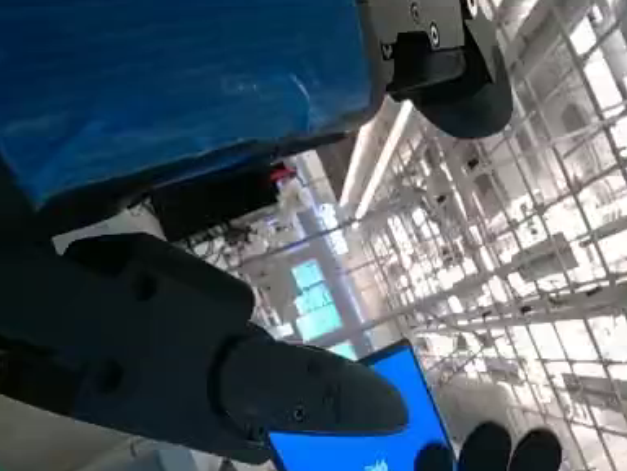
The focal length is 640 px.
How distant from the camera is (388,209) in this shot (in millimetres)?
5555

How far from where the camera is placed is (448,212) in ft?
18.295

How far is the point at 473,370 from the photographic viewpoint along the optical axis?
18.187ft

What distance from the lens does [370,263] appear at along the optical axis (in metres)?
5.463

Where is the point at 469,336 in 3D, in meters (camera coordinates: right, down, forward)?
(1.399, 0.901, 5.562)

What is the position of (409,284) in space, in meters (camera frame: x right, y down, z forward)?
(0.836, 0.424, 5.477)

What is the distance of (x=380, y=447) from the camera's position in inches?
48.84

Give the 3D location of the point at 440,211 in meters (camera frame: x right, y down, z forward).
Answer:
(1.121, -0.213, 5.585)

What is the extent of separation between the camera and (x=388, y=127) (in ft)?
17.720

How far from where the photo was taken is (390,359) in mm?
1270

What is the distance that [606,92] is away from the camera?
11.459 ft

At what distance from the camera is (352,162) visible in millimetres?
5526
